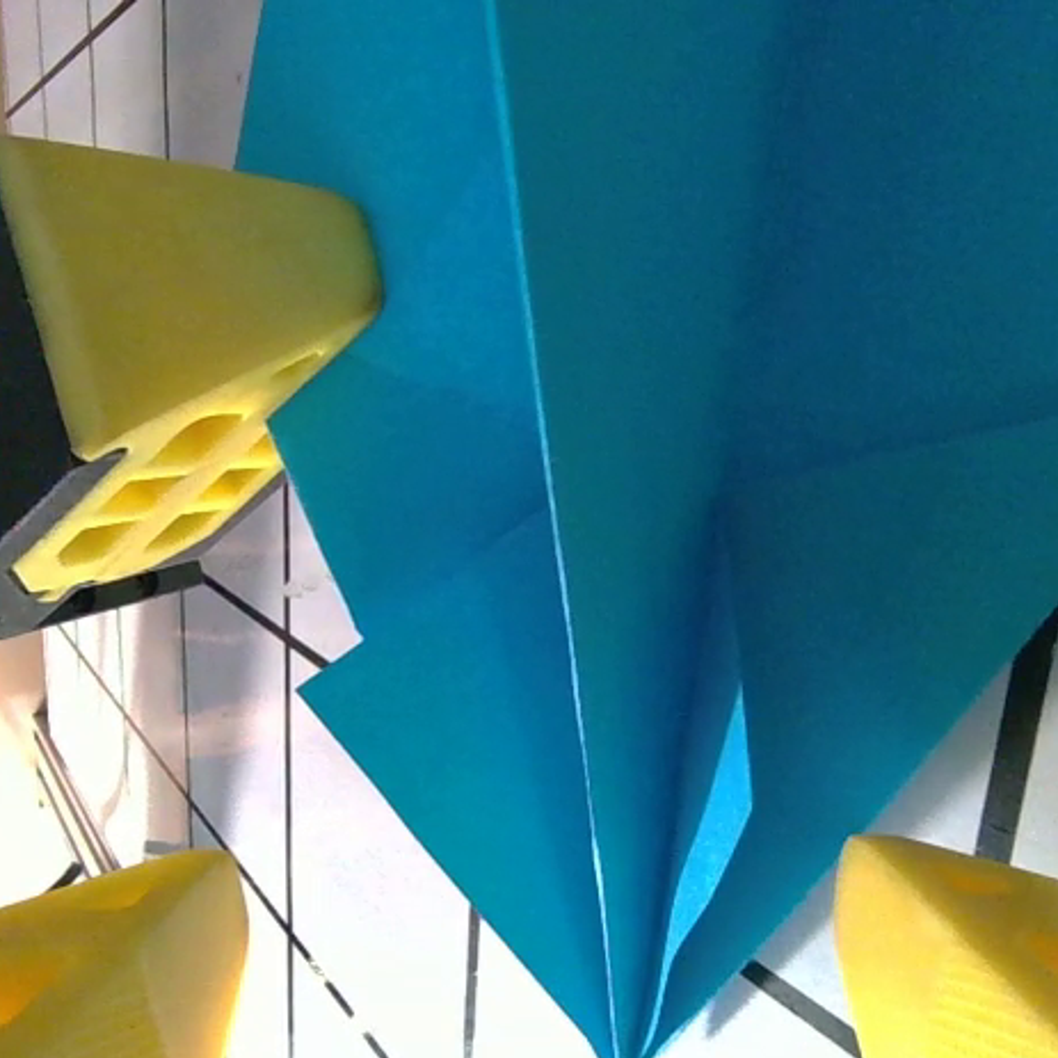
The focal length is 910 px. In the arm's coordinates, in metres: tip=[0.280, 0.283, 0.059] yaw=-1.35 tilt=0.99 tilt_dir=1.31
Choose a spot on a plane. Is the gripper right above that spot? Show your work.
Plane: at (814, 455)
Going straight down, the gripper lands at: (820, 793)
Error right in the image: about 0.015 m
Error up in the image: about 0.044 m
Image right, in the arm's axes = (cos(yaw), sin(yaw)) = (cos(-1.35), sin(-1.35)) = (0.219, -0.976)
Image up, in the arm's axes = (-sin(yaw), cos(yaw)) = (0.976, 0.219)
Move = error right * image right + error up * image up = 0.015 * (0.219, -0.976) + 0.044 * (0.976, 0.219) = (0.046, -0.005) m
Target = tip + move = (0.280, 0.283) + (0.046, -0.005) = (0.326, 0.278) m
Distance to move = sqrt(0.046^2 + (-0.005)^2) = 0.046 m
Lined up (within 0.02 m)? 0.046 >= 0.02, so no
